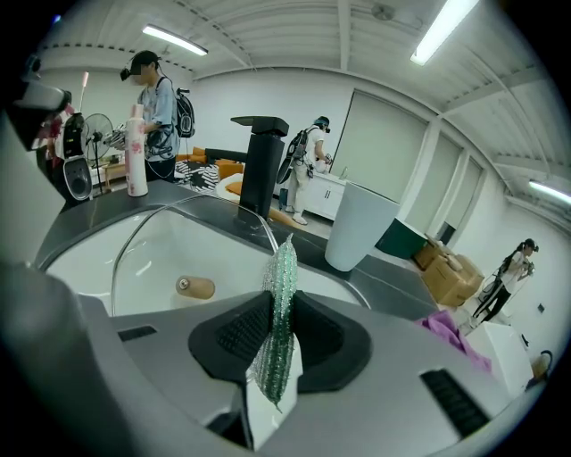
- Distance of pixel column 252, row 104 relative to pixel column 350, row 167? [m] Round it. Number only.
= 2.3
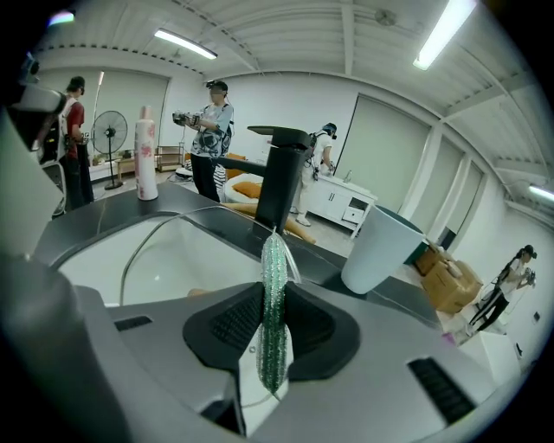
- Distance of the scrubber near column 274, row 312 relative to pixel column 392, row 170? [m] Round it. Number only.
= 2.9
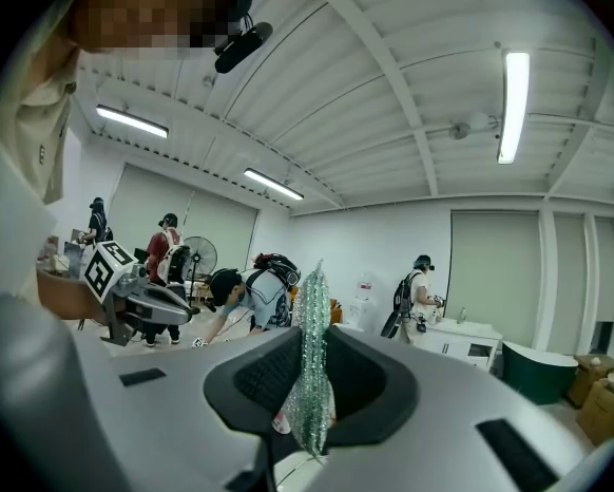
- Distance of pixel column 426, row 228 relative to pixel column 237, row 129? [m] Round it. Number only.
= 3.2
